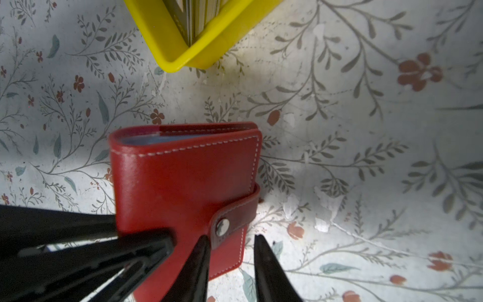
Query: sideways offset the yellow tray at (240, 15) vs gripper
(in cm) Just the number. Count right as positive.
Result: +0.2
Query: How far the fingers are from the red card holder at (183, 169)? (in cm) Just the number.
Result: 5.2
Query: For this image, determine the depth of the yellow tray. (in cm) Just the number.
Result: 8.2
